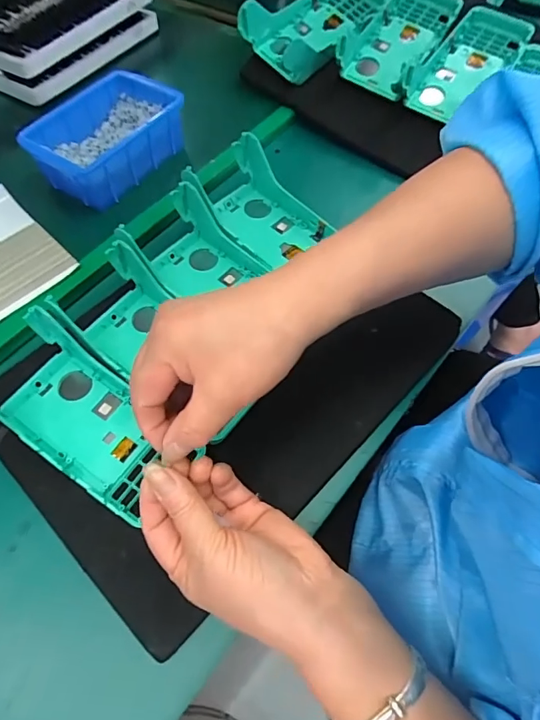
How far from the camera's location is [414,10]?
0.541m

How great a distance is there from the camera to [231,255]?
0.415 meters

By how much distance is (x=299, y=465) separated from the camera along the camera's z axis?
1.074 ft

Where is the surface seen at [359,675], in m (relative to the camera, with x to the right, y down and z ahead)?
(0.043, 0.155, 0.215)

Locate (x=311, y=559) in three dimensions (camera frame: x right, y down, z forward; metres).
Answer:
(0.022, 0.110, 0.242)

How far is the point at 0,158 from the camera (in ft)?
1.646

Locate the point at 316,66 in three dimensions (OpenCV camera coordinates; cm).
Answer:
(5.0, -32.7, 51.6)

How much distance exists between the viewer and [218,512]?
0.886 ft

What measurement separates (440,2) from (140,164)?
399 mm

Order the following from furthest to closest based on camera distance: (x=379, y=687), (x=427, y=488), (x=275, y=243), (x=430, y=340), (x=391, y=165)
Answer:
(x=391, y=165)
(x=275, y=243)
(x=430, y=340)
(x=427, y=488)
(x=379, y=687)

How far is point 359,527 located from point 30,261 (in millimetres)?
387

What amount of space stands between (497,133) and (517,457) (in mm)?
178

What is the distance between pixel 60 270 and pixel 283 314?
27.5 centimetres

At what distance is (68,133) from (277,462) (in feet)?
1.324

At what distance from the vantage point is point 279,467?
32.6 cm

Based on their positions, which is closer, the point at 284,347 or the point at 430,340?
the point at 284,347

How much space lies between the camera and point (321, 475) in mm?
325

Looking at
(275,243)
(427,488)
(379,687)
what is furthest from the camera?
(275,243)

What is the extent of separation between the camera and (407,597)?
0.329 m

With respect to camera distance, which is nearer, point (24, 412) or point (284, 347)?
point (284, 347)

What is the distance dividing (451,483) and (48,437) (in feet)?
0.978

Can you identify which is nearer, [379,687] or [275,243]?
[379,687]

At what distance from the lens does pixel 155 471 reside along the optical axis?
0.805 ft
